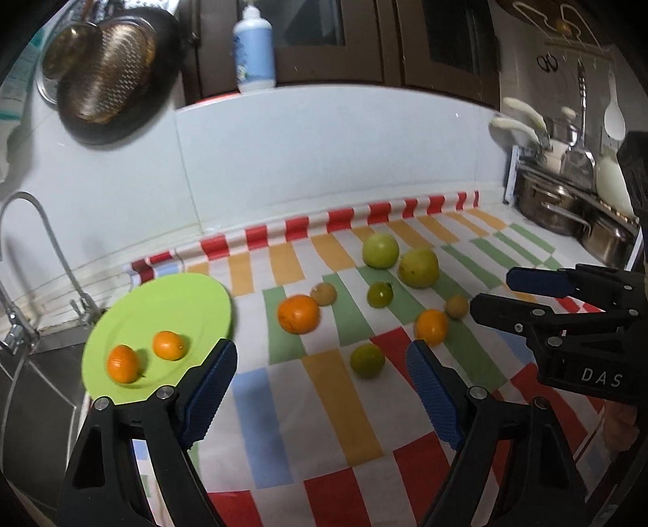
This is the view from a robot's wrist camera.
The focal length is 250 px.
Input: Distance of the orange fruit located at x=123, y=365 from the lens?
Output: 17.6 centimetres.
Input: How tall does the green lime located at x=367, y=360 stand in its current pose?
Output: 2.2 centimetres.
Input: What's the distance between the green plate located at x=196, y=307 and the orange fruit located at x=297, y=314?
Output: 13.9 centimetres.
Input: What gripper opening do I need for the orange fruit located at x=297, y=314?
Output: 4.1 centimetres.
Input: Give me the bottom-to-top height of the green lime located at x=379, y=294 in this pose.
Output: 2.3 centimetres.
